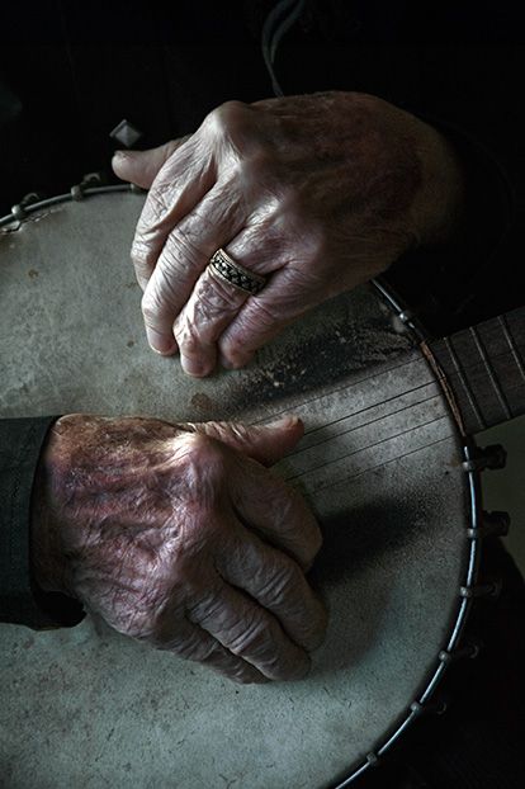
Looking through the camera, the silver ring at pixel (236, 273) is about 18.2 inches away.
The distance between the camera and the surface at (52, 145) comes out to 21.7 inches.
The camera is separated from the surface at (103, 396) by 19.1 inches.
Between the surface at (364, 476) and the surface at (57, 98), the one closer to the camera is the surface at (364, 476).
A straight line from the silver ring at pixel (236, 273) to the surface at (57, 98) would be 5.5 inches long.
